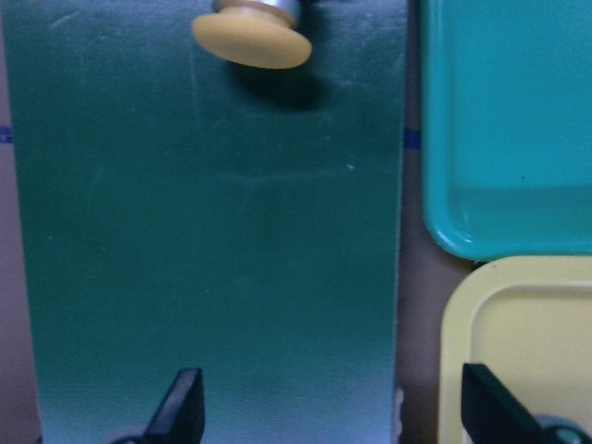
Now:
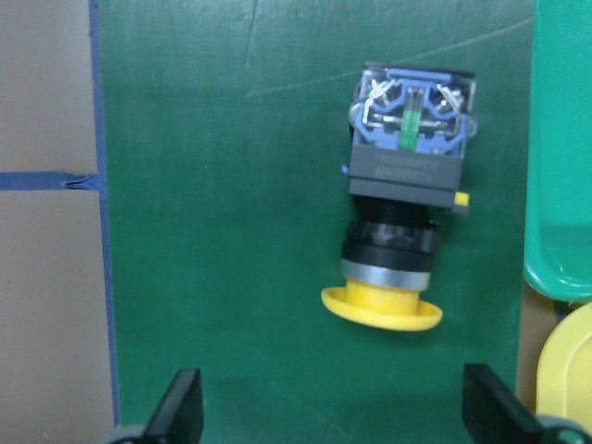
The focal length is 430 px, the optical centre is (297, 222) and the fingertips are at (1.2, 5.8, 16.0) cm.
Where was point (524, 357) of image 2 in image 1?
[430, 311]
